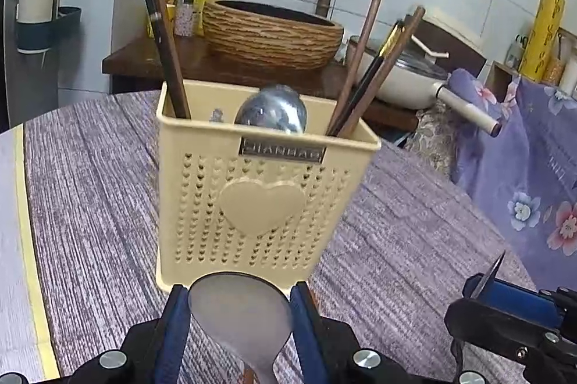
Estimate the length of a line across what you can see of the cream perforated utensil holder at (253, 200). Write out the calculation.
Real size ≈ 13.1 cm
Opposite edges: (158, 185), (356, 187)
Size in the image = √((356 − 158)² + (187 − 185)²) = 198 px
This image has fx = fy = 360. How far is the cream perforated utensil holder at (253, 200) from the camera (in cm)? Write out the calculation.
Distance from the camera = focal length × real size ÷ size in the image = 360 × 13.1 ÷ 198 = 23.8 cm
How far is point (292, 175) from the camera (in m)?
0.223
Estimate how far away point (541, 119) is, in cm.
80.6
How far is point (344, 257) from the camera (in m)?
0.355
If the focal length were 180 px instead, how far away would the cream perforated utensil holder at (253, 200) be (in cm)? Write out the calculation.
Distance from the camera = focal length × real size ÷ size in the image = 180 × 13.1 ÷ 198 = 11.9 cm
